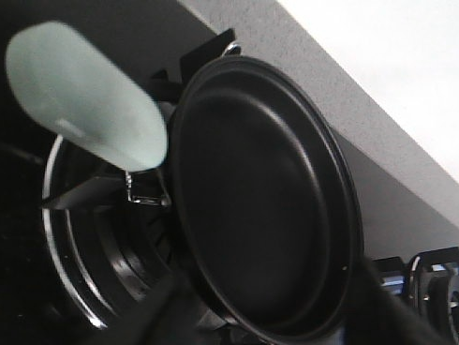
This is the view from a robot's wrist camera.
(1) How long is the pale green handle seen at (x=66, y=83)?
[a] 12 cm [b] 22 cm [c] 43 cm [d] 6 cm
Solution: d
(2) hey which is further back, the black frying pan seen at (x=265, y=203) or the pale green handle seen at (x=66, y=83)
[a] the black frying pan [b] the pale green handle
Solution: a
